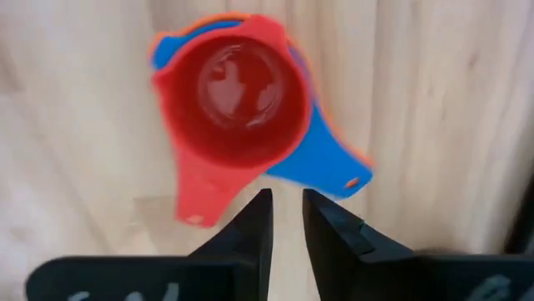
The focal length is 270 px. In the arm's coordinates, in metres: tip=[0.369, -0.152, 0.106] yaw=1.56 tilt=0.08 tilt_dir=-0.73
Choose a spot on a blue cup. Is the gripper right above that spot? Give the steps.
Blue cup: at (321, 163)
Spot straight below the gripper: (288, 159)
Offset right in the picture ≈ 0.021 m
Offset up in the picture ≈ -0.011 m
Picture right, in the arm's axes = (cos(yaw), sin(yaw)) = (cos(1.56), sin(1.56)) = (0.011, 1.000)
Picture up, in the arm's axes = (-sin(yaw), cos(yaw)) = (-1.000, 0.011)
Move = offset right × picture right + offset up × picture up = 0.021 × (0.011, 1.000) + (-0.011) × (-1.000, 0.011) = (0.011, 0.021) m
Target = tip + move = (0.369, -0.152) + (0.011, 0.021) = (0.380, -0.131) m
Length of the move = √(0.011² + 0.021²) = 0.024 m
Lined up (within 0.02 m)? 0.024 ≥ 0.02, so no
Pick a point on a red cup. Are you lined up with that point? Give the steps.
Red cup: at (238, 93)
Spot straight below the gripper: (288, 159)
Offset right in the picture ≈ -0.032 m
Offset up in the picture ≈ 0.025 m
Picture right, in the arm's axes = (cos(yaw), sin(yaw)) = (cos(1.56), sin(1.56)) = (0.011, 1.000)
Picture up, in the arm's axes = (-sin(yaw), cos(yaw)) = (-1.000, 0.011)
Move = offset right × picture right + offset up × picture up = -0.032 × (0.011, 1.000) + 0.025 × (-1.000, 0.011) = (-0.025, -0.032) m
Target = tip + move = (0.369, -0.152) + (-0.025, -0.032) = (0.344, -0.184) m
Length of the move = √((-0.025)² + (-0.032)²) = 0.041 m
Lined up (within 0.02 m)? 0.041 ≥ 0.02, so no
